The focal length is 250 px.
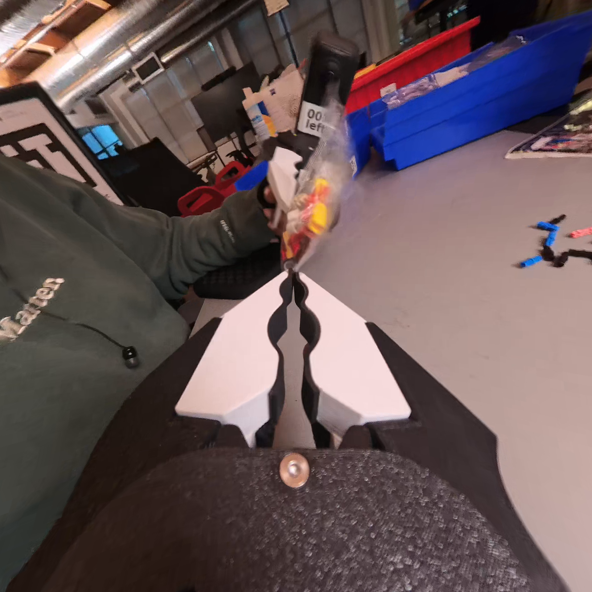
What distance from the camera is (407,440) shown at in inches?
2.29

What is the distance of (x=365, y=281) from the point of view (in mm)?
283

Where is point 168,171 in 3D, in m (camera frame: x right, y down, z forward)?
(-0.586, -0.572, 1.145)

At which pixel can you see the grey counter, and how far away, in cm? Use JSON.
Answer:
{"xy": [448, 288], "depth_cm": 22.9}

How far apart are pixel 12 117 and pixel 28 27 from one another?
3936mm

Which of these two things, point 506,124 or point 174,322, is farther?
point 506,124

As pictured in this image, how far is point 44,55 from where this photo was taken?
4.139 meters

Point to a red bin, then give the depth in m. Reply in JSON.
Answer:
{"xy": [416, 60], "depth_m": 0.629}

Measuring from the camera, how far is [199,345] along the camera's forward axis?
0.275 ft

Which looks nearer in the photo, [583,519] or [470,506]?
[470,506]

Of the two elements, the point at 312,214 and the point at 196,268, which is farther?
the point at 196,268

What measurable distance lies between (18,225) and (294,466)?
14.28 inches

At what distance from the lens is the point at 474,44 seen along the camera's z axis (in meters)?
2.787

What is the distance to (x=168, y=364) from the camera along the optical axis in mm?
77

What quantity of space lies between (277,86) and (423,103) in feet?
2.922

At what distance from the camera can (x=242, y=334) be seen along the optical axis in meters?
0.088

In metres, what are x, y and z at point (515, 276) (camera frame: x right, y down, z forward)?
(0.185, -0.017, 0.210)

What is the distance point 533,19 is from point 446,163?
387.9 cm

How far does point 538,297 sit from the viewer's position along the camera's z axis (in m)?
0.188
